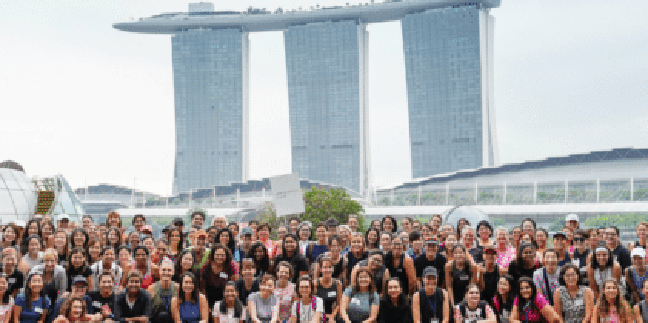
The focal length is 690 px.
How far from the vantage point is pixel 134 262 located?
30.0 ft

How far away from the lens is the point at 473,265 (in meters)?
9.10

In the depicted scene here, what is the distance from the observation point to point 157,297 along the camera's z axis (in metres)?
8.57

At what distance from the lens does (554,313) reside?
8374mm

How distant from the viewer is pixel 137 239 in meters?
10.2

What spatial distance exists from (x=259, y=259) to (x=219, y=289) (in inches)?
28.3

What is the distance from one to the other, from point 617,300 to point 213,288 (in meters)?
4.92

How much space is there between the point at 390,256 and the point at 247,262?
1.96 m

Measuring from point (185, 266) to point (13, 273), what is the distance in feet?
6.90

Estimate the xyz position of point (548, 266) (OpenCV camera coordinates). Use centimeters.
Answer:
(271, 128, 855)

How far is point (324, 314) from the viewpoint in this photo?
8.72 meters

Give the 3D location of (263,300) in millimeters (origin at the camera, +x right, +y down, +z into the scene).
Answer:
(-757, 1752, 8647)

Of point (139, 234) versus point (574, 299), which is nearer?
point (574, 299)

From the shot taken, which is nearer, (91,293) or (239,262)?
(91,293)

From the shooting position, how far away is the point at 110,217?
438 inches

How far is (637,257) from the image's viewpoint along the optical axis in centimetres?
868

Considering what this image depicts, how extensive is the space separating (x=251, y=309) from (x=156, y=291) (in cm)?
124

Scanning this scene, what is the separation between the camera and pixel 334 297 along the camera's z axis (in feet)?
29.1

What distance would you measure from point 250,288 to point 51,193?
111 feet

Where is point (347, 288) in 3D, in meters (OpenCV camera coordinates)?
(0.29, 1.61, 8.80)

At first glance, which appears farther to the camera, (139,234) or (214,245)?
(139,234)
